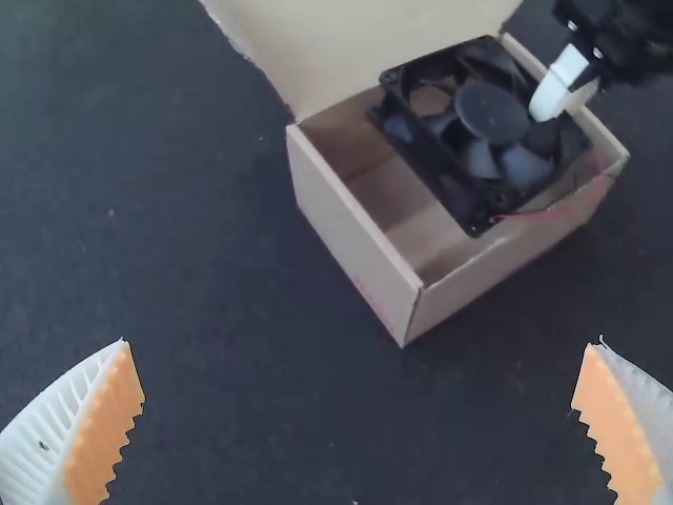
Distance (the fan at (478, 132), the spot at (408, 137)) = 4 centimeters
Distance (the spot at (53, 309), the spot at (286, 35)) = 25 centimeters
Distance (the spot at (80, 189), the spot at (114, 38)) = 19 centimeters
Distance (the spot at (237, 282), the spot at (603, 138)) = 26 centimeters
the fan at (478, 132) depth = 28 centimeters
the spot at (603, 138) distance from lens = 33 centimeters
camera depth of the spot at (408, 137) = 30 centimeters
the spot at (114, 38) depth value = 49 centimeters
